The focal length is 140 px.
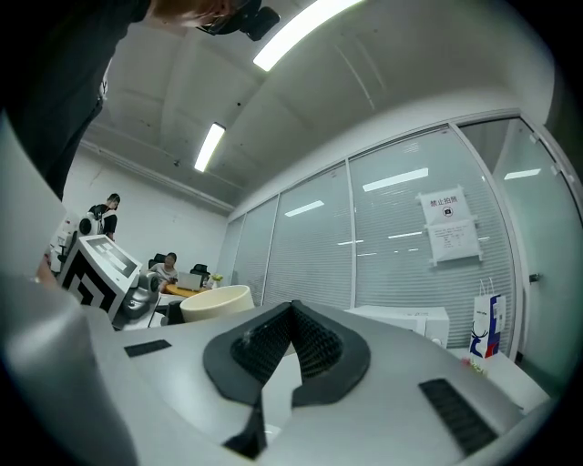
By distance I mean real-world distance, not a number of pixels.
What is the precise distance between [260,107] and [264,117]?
194 mm

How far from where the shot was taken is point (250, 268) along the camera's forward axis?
6.358 ft

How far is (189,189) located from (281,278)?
2.947 m

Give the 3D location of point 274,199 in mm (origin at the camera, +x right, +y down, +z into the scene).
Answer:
(-264, -533, 2053)

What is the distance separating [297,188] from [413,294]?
5.229ft

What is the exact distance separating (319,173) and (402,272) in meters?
1.299

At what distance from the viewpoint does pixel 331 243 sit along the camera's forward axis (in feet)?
3.710

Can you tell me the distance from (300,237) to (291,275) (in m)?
0.399

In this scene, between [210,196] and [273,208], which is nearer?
[273,208]

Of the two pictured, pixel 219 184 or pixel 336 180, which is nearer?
pixel 336 180

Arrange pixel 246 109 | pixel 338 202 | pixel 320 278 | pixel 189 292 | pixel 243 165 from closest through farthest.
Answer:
pixel 320 278
pixel 338 202
pixel 189 292
pixel 246 109
pixel 243 165

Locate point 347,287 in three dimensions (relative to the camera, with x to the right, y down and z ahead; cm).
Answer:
(39.6, 37.5, 91.2)

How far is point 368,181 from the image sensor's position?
1042 mm

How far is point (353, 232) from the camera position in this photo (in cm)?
100.8

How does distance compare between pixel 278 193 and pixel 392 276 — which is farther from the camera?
pixel 278 193

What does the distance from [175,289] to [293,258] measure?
155.6cm

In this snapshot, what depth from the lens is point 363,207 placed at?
1015 mm

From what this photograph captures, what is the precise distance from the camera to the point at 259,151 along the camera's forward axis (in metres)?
2.615

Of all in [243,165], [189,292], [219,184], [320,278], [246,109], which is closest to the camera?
[320,278]

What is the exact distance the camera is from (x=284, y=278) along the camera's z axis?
1382mm

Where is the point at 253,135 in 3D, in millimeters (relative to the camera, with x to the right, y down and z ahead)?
(-742, -1934, 2286)

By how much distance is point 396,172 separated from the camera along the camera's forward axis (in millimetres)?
877

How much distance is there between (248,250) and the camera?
7.010 ft
